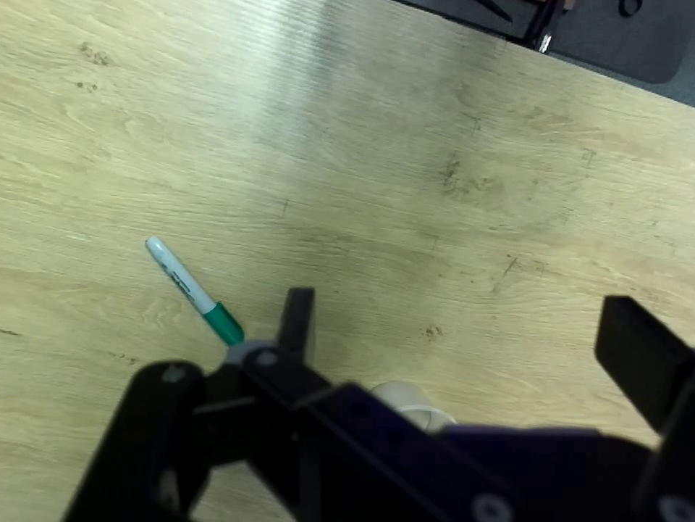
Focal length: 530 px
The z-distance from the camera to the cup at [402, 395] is 551 millimeters.
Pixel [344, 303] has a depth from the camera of 546 millimeters.
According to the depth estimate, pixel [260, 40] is 469 millimeters from the camera.
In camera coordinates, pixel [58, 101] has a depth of 461 millimeters.
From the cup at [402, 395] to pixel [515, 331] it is 143 millimeters.
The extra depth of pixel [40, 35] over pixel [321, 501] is 344 millimeters.
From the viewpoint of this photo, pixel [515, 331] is 581 millimeters away.
